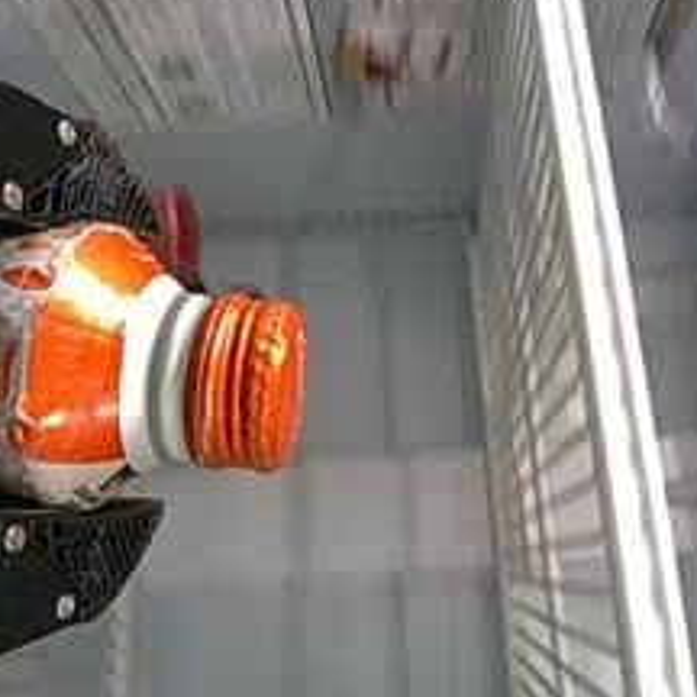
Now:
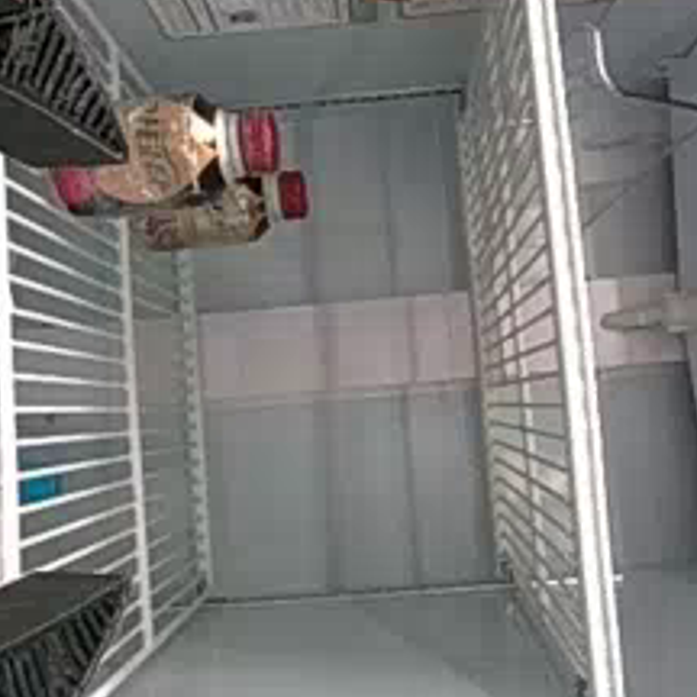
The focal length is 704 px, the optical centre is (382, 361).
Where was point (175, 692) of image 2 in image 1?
out of view
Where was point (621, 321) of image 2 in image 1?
[685, 491]
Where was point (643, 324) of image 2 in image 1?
out of view
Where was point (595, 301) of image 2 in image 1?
[648, 465]
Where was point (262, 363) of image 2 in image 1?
[217, 535]
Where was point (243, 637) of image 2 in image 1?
out of view
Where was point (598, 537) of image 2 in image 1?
out of view
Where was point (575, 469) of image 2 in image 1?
out of view
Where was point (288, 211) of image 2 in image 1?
hidden
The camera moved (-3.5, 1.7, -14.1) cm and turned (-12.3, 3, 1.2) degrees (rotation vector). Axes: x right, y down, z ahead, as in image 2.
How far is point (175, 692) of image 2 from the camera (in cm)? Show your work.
In image 1: out of view, so can't triangulate
Depth ≈ 44.7 cm
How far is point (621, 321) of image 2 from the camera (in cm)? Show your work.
In image 1: (685, 491)
Lens distortion: small
Without the rotation = (685, 491) rotated by (12.3, -3, -1.2) degrees = (639, 332)
Disparity in x = 639 − 621 = 18 px
Pixels from centre = 639 − 382 = 257 px
Depth = (focal length × move right − pixels from centre × move ahead) ÷ disparity = (704 × (-3.5) − 257 × (-14.1)) ÷ 18 = (-2464 − (-3623.7)) ÷ 18 = 1159.7 ÷ 18 = 64.4 cm
